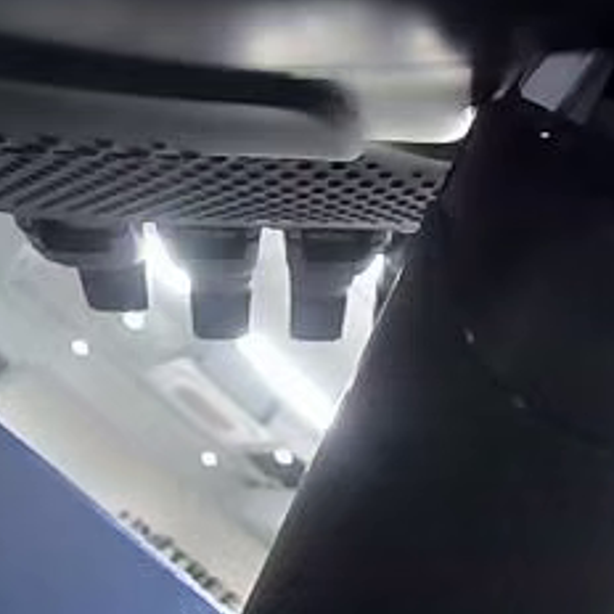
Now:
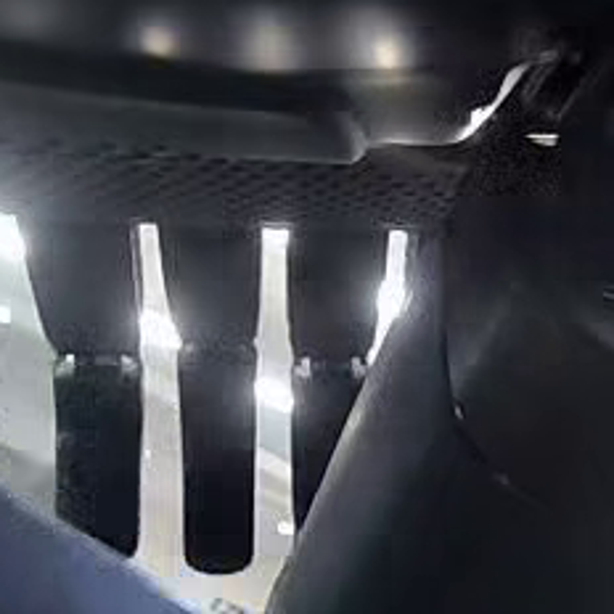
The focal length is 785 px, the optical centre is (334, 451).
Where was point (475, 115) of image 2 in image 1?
on the gripper
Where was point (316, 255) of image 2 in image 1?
on the gripper
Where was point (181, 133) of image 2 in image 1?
on the gripper
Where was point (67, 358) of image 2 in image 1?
out of view
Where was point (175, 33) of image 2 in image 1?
on the gripper
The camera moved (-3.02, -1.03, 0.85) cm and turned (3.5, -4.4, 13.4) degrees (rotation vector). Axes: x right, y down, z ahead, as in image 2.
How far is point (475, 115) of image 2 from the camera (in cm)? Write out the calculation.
Match in image 1: it moves with the camera, so can't triangulate
Estimated depth ≈ 5.7 cm
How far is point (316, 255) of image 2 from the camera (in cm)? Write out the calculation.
Match in image 1: it moves with the camera, so can't triangulate
Estimated depth ≈ 12.7 cm
